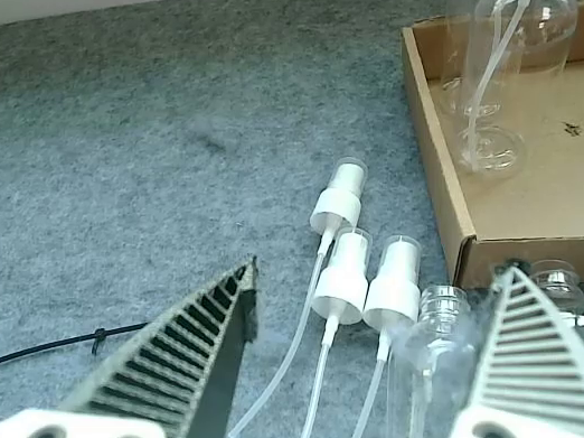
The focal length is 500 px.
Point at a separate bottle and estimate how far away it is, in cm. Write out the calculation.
Location: (523, 26)
Edges: (468, 35), (566, 61)
Size in pixels = √((566 − 468)² + (61 − 35)²) = 101 px
True size ≈ 4.2 cm
Depth = focal length × true size ÷ size in pixels = 500 × 4.2 ÷ 101 = 20.8 cm
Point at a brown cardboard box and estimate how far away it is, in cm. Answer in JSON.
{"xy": [563, 210], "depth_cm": 24.4}
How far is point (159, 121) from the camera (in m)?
0.34
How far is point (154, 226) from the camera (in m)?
0.28
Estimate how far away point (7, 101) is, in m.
0.38
